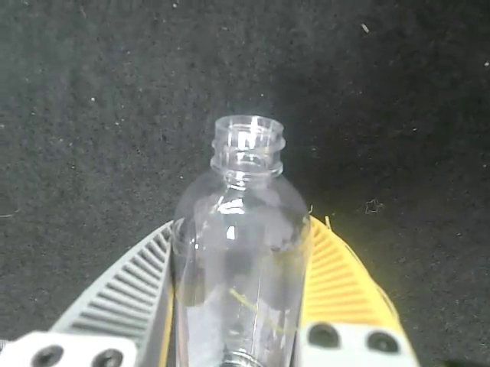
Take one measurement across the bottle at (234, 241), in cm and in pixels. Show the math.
True size ≈ 4.3 cm
Edge pixels: (172, 241), (310, 241)
Size in the image = 310 − 172 = 138 px
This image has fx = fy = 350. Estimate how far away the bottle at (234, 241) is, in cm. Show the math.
Depth = focal length × true size / size in the image = 350 × 4.3 / 138 = 10.9 cm
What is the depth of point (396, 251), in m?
0.15
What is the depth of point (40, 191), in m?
0.15
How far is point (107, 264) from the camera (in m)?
0.16
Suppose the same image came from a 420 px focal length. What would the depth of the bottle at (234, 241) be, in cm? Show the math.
Depth = focal length × true size / size in the image = 420 × 4.3 / 138 = 13.1 cm
